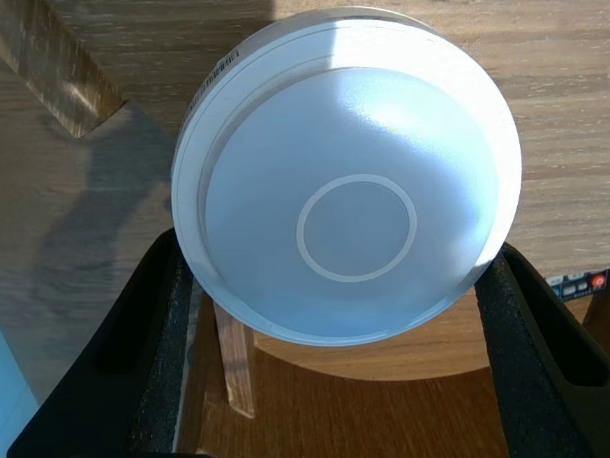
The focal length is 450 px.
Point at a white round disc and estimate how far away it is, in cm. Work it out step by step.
Location: (346, 174)
Endpoints: (172, 176), (521, 176)
Span in pixels = 521 - 172 = 349 px
Physical span ~ 7.6 cm
Distance = focal length * physical span / span in pixels = 450 * 7.6 / 349 = 9.8 cm
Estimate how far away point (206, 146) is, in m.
0.09
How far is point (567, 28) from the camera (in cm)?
15.1
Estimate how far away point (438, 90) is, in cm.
8.7
